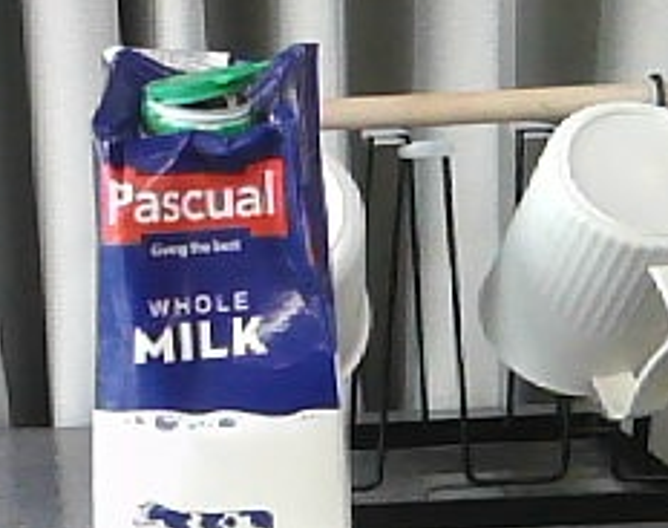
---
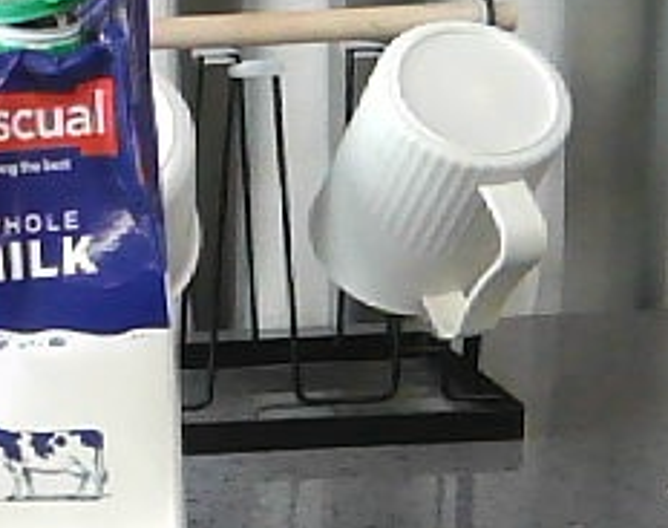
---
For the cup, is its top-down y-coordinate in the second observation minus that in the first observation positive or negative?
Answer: Negative.
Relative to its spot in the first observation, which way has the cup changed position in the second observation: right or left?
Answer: Left.
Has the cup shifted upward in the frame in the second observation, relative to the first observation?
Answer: Yes.
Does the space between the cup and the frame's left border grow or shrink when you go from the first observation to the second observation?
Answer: Shrink.
